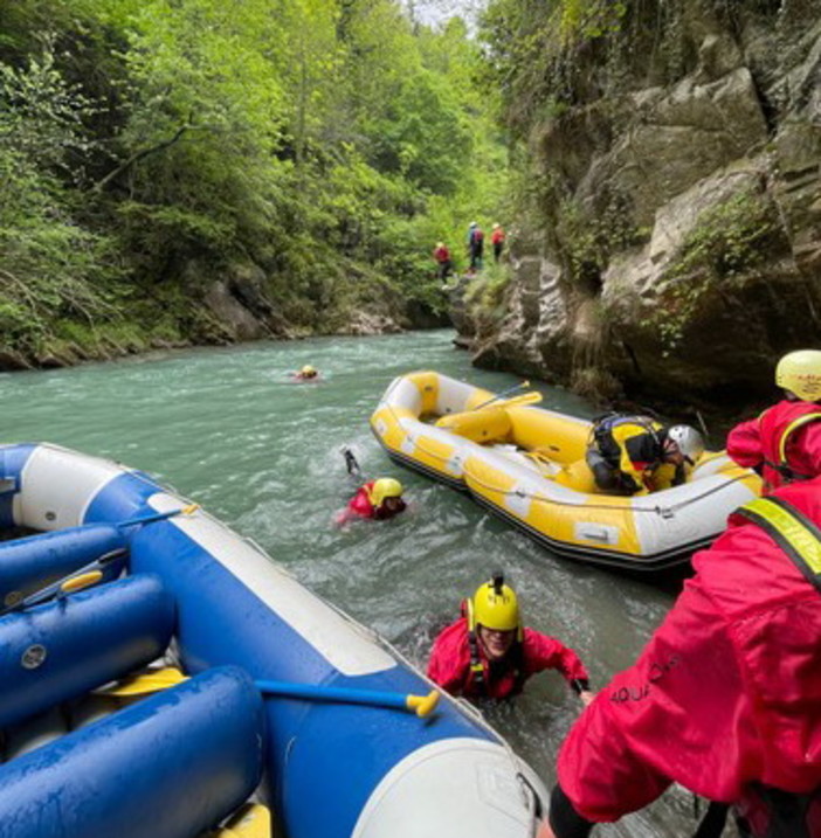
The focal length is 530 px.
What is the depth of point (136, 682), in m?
2.148
